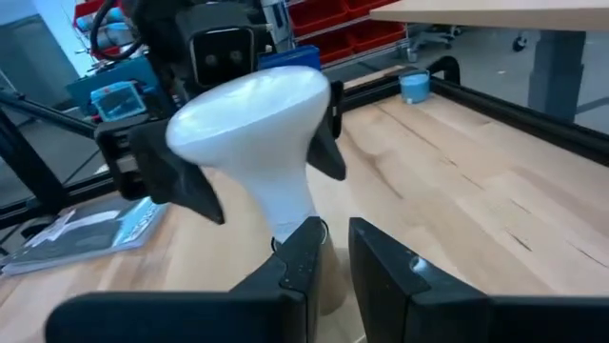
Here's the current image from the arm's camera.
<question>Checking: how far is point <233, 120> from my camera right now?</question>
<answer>14 cm.</answer>
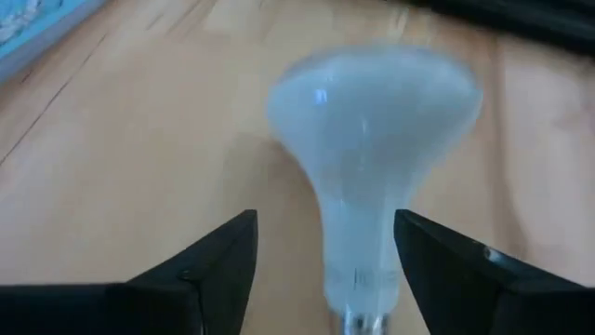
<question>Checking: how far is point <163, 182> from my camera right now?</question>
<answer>15 cm.</answer>
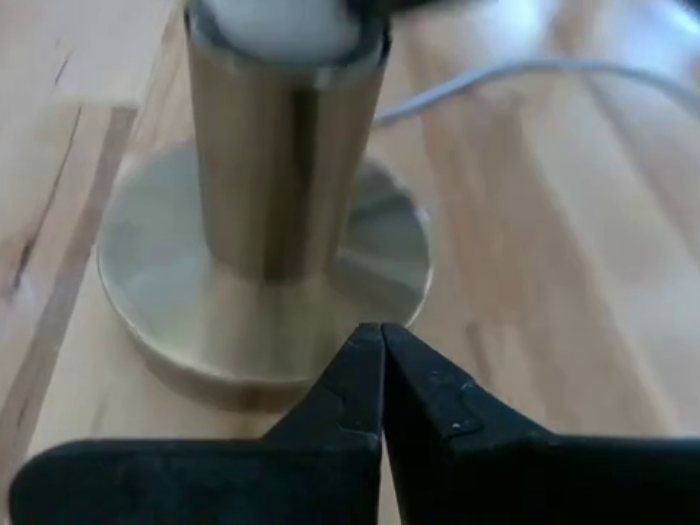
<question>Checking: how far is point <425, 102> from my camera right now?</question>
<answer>24 cm.</answer>
